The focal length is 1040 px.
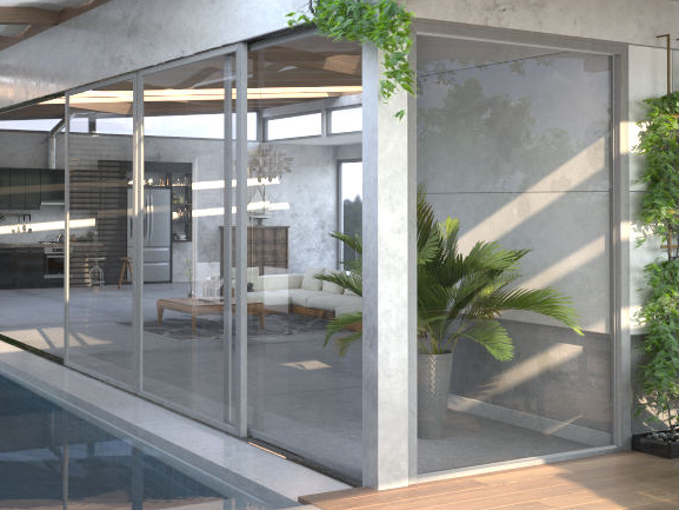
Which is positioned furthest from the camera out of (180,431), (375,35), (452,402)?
(180,431)

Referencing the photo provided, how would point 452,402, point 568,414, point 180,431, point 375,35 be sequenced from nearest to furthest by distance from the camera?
1. point 375,35
2. point 452,402
3. point 568,414
4. point 180,431

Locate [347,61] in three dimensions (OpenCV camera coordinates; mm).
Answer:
(47, -1147, 6196)

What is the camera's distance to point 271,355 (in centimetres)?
703

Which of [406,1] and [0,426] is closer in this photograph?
[406,1]

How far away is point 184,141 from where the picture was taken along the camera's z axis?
790 cm

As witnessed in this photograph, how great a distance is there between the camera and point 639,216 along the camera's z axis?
6.97m

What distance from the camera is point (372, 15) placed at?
5.58m

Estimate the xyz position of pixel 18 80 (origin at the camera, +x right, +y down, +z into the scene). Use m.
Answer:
(-3.60, -1.95, 11.43)

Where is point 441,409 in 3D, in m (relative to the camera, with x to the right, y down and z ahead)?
(0.59, 0.90, 6.20)

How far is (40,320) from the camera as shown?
1413 cm

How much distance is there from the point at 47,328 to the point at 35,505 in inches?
312

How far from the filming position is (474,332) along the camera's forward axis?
6.32 m

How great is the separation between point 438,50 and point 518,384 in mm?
2092

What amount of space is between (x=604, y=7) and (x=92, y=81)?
480cm

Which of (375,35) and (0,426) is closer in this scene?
(375,35)

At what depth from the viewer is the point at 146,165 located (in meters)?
8.50

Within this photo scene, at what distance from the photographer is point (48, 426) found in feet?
25.3

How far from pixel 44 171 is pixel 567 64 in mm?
14869

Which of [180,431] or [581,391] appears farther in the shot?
[180,431]

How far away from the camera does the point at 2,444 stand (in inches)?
280

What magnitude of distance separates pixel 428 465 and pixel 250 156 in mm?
2460

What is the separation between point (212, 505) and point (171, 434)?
62.0 inches
